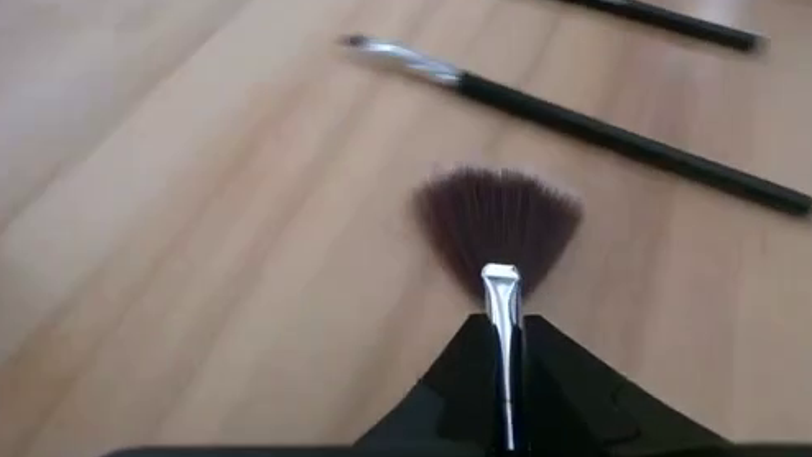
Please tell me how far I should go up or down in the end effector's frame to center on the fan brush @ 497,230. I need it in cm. 1.8 centimetres up
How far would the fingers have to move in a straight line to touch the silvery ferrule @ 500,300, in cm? 0.9 centimetres
